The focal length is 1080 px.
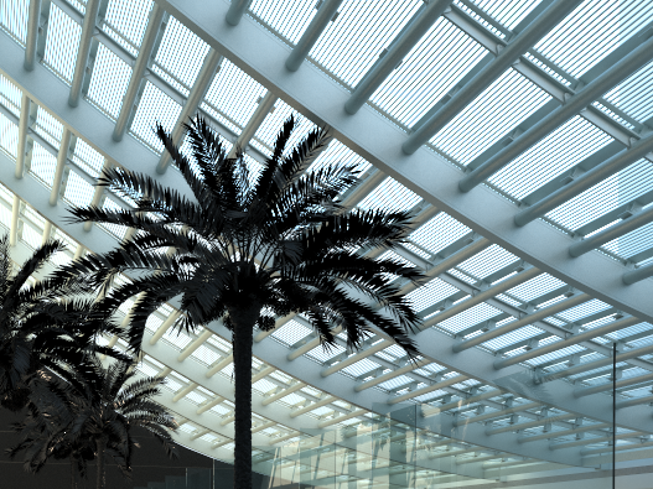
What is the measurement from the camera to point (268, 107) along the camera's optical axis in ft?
54.9

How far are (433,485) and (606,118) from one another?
493 cm

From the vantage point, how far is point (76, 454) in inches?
1558

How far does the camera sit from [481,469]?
10125 mm

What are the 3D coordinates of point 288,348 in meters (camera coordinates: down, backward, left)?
(2.56, -27.43, 0.96)

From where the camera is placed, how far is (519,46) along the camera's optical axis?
1270 centimetres

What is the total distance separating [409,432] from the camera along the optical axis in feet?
38.6

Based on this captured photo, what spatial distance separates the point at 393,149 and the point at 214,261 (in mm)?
3350

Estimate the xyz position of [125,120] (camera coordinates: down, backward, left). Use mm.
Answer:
(-2077, -20011, 3506)

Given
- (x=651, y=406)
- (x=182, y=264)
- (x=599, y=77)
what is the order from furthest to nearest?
(x=651, y=406) → (x=182, y=264) → (x=599, y=77)

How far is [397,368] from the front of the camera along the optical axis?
24903 mm

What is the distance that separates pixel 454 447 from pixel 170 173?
11.6 m

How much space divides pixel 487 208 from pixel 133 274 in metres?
12.7

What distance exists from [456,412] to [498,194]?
5978 millimetres

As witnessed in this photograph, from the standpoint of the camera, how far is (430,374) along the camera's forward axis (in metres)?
25.5

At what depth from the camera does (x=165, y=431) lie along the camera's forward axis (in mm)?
34281

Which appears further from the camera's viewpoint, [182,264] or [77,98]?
[77,98]

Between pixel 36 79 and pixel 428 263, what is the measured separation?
7.85 meters

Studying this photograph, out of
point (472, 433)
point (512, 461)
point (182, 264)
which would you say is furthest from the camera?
point (182, 264)

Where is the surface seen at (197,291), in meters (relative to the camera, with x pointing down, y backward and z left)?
(0.56, -13.34, 1.56)

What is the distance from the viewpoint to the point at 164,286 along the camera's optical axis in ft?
46.5

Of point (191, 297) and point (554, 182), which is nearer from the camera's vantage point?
point (191, 297)

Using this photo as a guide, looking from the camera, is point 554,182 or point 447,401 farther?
point 554,182
